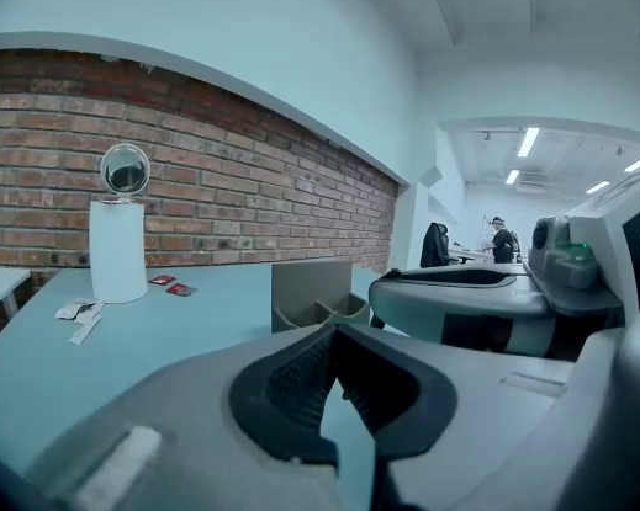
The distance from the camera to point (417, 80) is 138 centimetres.
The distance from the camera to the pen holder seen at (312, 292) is 29 centimetres.
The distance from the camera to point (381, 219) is 151 centimetres.
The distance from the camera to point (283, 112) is 63 centimetres.
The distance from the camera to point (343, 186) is 109 centimetres.
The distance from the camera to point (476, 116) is 107 centimetres.
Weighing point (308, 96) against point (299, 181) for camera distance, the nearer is point (308, 96).
